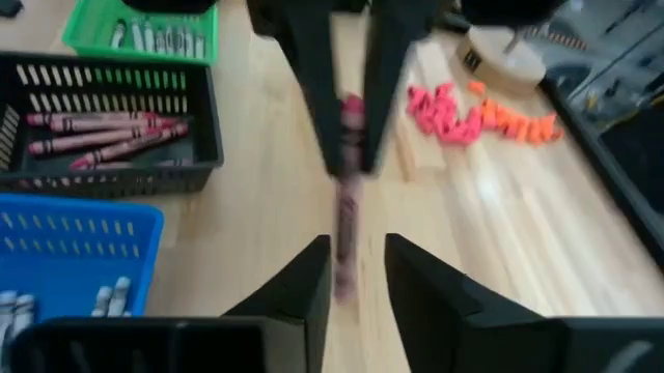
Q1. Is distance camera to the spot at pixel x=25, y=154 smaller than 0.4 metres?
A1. yep

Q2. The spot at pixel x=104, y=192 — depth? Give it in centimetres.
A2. Somewhere near 23.6 centimetres.

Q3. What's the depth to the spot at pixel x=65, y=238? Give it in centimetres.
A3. Roughly 20.7 centimetres.

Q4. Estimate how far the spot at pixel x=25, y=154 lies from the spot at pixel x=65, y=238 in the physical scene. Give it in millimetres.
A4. approx 98 millimetres

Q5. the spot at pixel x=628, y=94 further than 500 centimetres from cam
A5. nope

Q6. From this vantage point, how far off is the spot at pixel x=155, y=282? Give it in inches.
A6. Estimated at 9.1 inches.

